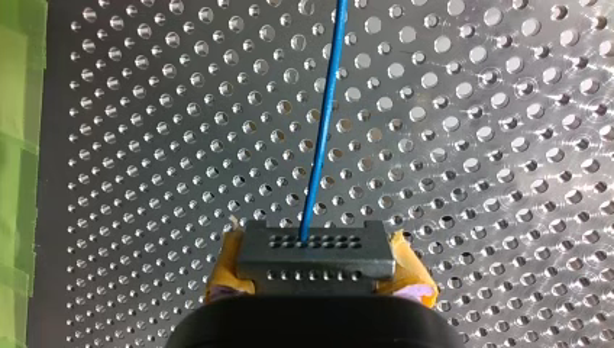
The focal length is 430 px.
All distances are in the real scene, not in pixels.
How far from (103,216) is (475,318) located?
287 mm

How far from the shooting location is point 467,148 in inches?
10.24

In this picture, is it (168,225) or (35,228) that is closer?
(168,225)

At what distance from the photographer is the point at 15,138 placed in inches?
13.24

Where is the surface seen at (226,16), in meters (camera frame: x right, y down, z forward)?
(-0.050, -0.103, 0.265)

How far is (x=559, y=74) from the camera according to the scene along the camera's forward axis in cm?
23.5

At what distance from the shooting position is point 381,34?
0.248 meters

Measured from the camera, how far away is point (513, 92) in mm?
243

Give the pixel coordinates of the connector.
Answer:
(314, 251)

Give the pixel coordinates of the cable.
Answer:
(323,131)

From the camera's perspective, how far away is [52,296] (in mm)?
391

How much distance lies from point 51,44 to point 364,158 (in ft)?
0.746

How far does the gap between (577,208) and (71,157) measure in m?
0.346

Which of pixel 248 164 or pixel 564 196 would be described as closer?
pixel 564 196

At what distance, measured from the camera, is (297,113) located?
277 millimetres

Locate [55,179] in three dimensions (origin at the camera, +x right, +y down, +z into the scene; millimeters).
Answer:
(-197, -6, 342)

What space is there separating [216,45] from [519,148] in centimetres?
19.2

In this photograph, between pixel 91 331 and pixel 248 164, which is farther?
pixel 91 331

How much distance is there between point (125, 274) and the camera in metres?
0.361
